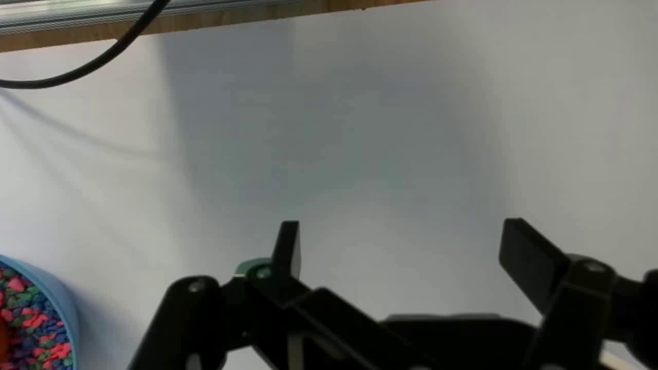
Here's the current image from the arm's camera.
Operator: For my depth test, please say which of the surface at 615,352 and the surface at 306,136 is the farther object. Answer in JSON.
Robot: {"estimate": "surface at 615,352"}
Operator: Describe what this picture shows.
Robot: A black gripper is open above a white surface, with a black cable at the upper left and part of a blue container with a colorful pattern inside at the lower left.
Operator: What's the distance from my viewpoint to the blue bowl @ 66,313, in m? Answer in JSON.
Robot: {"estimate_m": 0.264}
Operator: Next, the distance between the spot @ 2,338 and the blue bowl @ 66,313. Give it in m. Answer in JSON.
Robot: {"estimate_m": 0.046}
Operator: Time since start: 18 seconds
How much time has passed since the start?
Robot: 18 seconds have passed since the start.
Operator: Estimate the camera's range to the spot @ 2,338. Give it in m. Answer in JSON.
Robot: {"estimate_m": 0.262}
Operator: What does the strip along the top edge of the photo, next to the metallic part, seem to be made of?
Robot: The brown strip looks like it is made of wood.
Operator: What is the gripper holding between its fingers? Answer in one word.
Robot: Nothing
